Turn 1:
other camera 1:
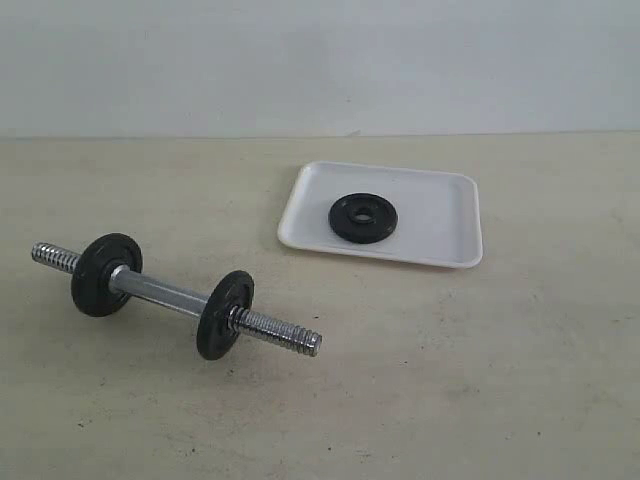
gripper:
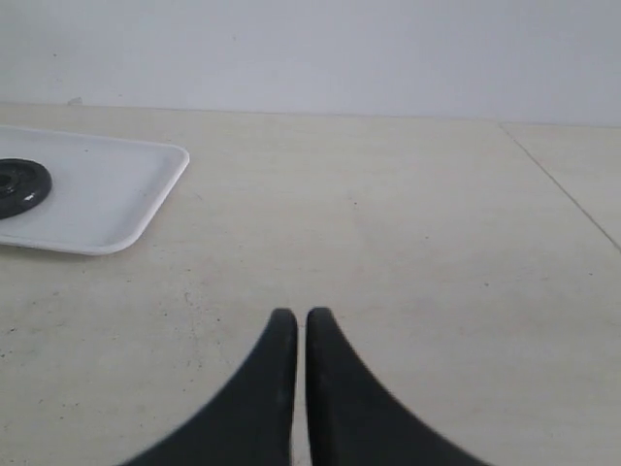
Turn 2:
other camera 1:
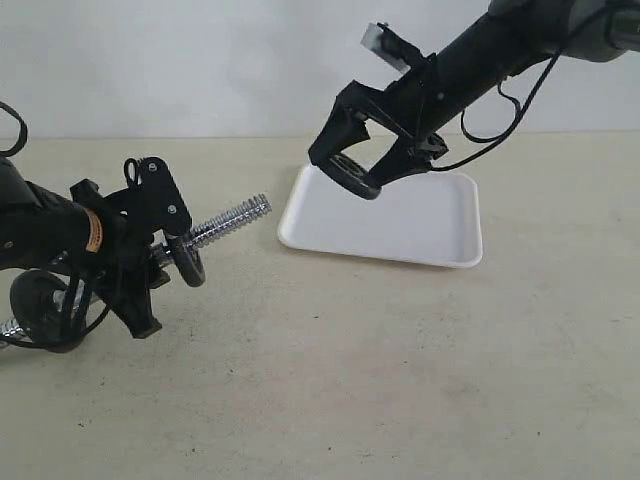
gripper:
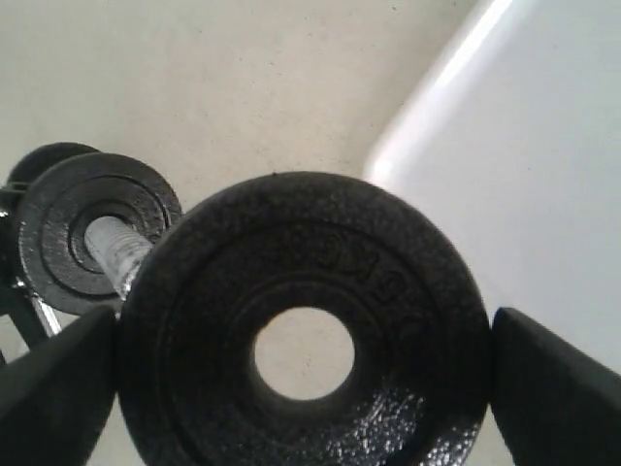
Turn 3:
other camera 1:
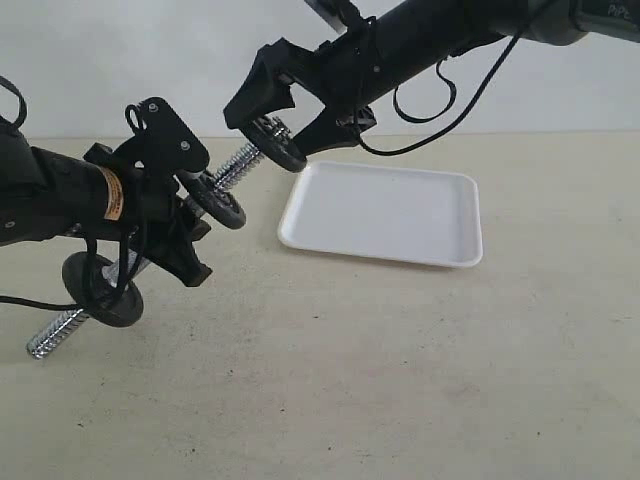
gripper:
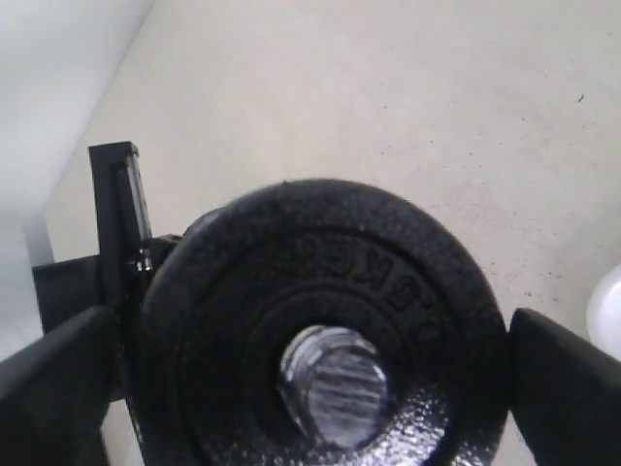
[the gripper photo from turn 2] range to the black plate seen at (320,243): 4 inches.
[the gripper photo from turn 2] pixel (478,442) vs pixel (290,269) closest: Pixel (290,269).
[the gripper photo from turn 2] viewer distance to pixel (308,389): 4 inches.
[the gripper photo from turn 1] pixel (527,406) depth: 12 inches.
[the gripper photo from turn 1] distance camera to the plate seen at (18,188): 17 inches.
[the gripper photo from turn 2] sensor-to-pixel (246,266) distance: 4 inches.
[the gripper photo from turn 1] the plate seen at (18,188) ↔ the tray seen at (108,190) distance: 3 inches.
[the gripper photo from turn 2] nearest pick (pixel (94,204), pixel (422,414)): Pixel (422,414).
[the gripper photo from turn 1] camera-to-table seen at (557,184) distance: 22 inches.
